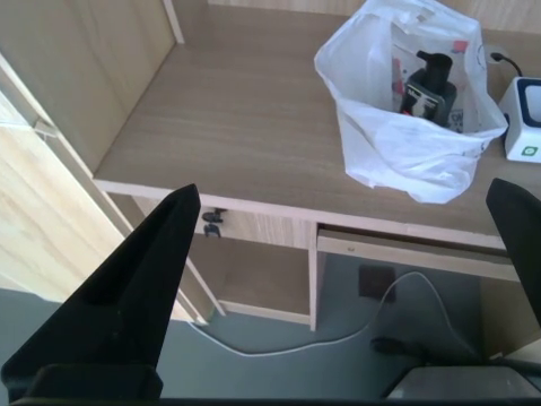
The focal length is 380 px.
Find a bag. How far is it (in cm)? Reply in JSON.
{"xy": [409, 147], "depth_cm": 44.5}
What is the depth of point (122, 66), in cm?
55.0
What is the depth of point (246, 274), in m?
1.05
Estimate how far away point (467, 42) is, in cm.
58.2
